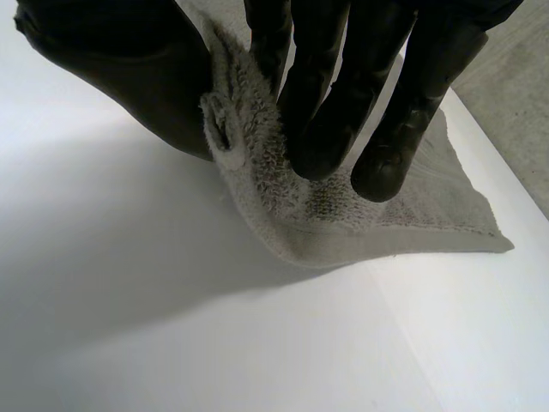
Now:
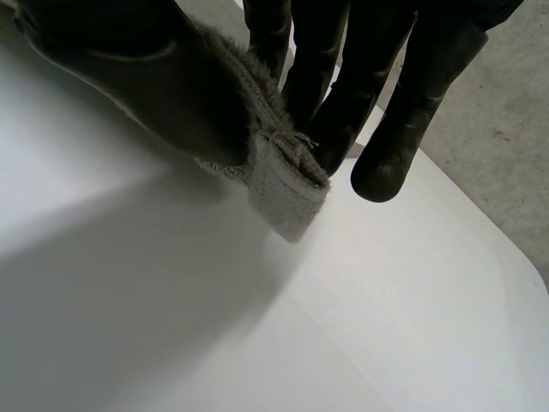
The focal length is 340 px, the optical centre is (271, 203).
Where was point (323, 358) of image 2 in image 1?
out of view
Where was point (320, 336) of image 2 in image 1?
out of view
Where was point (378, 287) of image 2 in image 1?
out of view
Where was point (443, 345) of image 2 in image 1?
out of view
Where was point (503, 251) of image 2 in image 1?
out of view
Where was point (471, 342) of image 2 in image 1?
out of view
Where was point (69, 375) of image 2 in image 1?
out of view
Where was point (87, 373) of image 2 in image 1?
out of view
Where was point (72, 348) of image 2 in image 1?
out of view
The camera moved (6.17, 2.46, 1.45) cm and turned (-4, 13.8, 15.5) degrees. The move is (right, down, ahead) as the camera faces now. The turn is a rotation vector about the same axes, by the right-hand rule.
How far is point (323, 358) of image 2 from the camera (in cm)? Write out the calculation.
Match in image 1: out of view, so can't triangulate
Depth ~ 17.7 cm
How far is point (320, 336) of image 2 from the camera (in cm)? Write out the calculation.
Match in image 1: out of view, so can't triangulate
Depth ~ 18.5 cm
